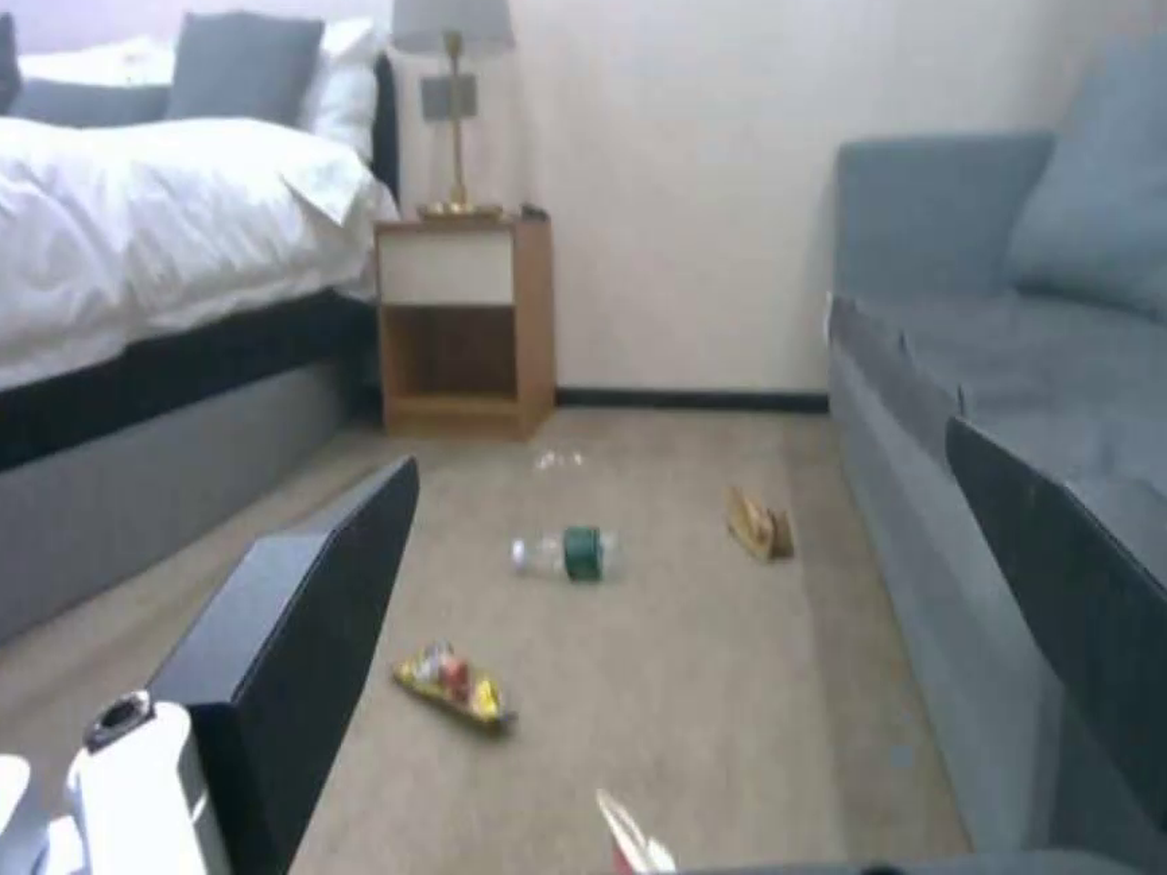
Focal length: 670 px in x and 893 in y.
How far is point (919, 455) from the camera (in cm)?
73.2
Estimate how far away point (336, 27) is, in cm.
187.2
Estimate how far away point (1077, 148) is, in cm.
136.4
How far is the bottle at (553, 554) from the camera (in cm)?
110.4
